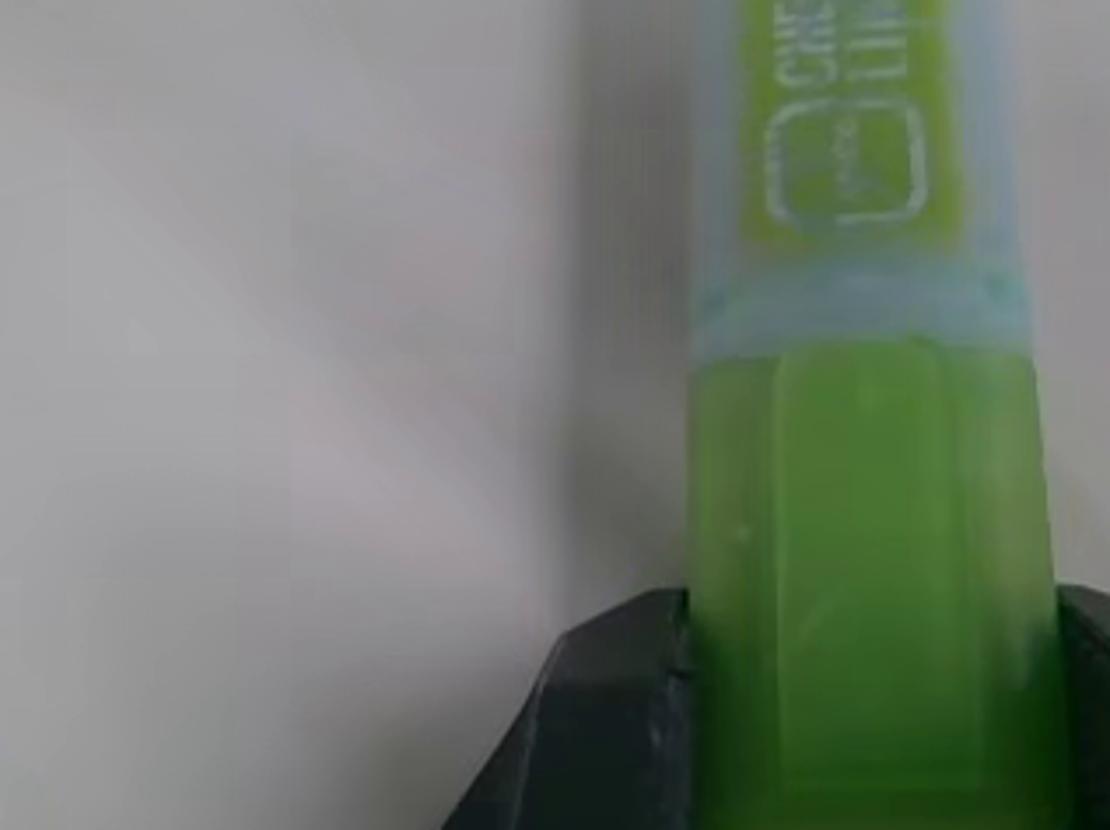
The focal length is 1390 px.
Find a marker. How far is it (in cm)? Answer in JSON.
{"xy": [873, 600], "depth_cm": 8.2}
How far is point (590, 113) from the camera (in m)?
0.12
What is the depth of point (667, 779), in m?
0.07
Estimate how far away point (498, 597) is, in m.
0.10
